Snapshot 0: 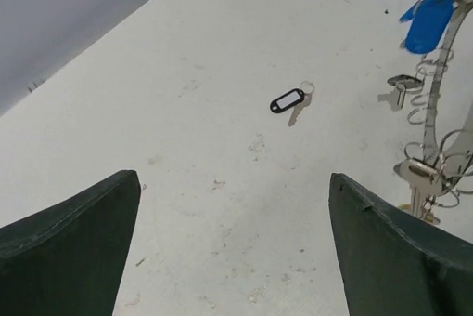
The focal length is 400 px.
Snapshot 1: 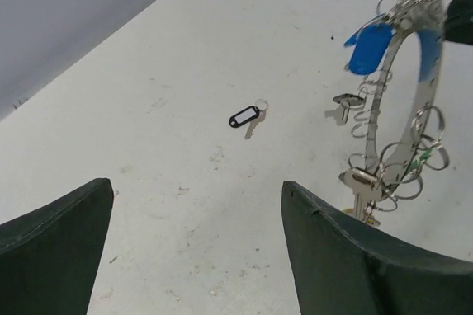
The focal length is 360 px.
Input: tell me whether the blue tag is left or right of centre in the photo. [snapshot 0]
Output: right
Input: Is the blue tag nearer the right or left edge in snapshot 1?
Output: right
